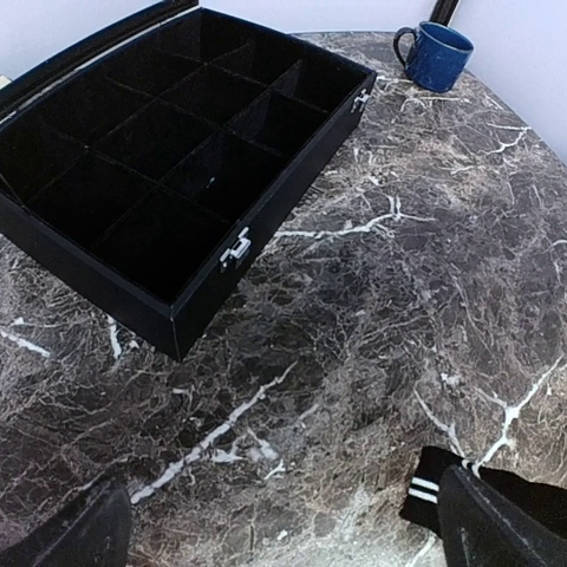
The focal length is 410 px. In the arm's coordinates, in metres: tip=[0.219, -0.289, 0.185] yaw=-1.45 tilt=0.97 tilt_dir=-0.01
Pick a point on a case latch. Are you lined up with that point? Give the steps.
Case latch: pixel (236, 253)
Where the gripper would land if lowered straight down: (235, 503)
Offset right in the picture ≈ -0.009 m
Offset up in the picture ≈ 0.143 m
Picture right, in the arm's axes = (cos(yaw), sin(yaw)) = (cos(-1.45), sin(-1.45)) = (0.121, -0.993)
Picture up, in the arm's axes = (-sin(yaw), cos(yaw)) = (0.993, 0.121)
Move = offset right * picture right + offset up * picture up = -0.009 * (0.121, -0.993) + 0.143 * (0.993, 0.121) = (0.141, 0.026) m
New position = tip + move = (0.219, -0.289) + (0.141, 0.026) = (0.360, -0.263) m
Length of the move = sqrt(0.141^2 + 0.026^2) = 0.143 m
Lined up (within 0.02 m)? 0.143 >= 0.02, so no
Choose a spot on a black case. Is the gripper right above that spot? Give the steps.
Black case: pixel (156, 150)
Where the gripper would land if lowered straight down: (235, 503)
Offset right in the picture ≈ -0.088 m
Offset up in the picture ≈ 0.288 m
Picture right, in the arm's axes = (cos(yaw), sin(yaw)) = (cos(-1.45), sin(-1.45)) = (0.121, -0.993)
Picture up, in the arm's axes = (-sin(yaw), cos(yaw)) = (0.993, 0.121)
Move = offset right * picture right + offset up * picture up = -0.088 * (0.121, -0.993) + 0.288 * (0.993, 0.121) = (0.275, 0.122) m
New position = tip + move = (0.219, -0.289) + (0.275, 0.122) = (0.494, -0.167) m
Length of the move = sqrt(0.275^2 + 0.122^2) = 0.301 m
Lined up (within 0.02 m)? 0.301 >= 0.02, so no
